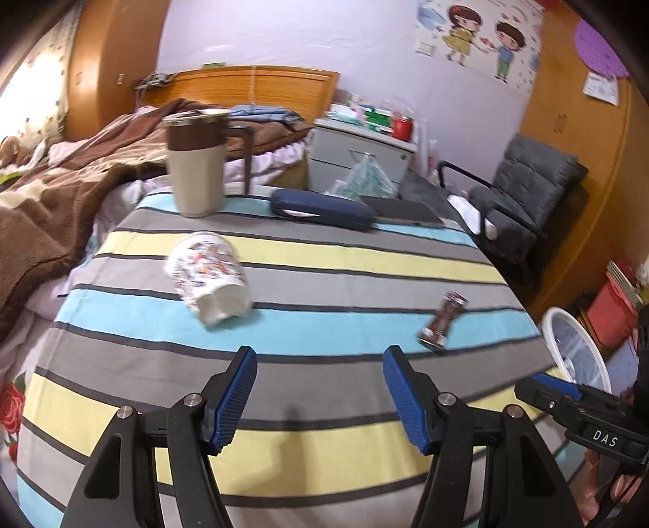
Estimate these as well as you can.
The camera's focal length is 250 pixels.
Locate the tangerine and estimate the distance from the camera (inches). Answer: I can't tell, because I don't see any tangerine.
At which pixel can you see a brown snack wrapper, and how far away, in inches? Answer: (442, 321), 9 inches
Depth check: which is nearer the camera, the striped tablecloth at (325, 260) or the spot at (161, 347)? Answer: The spot at (161, 347) is nearer the lens.
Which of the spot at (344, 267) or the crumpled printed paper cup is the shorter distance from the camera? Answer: The crumpled printed paper cup sits closer.
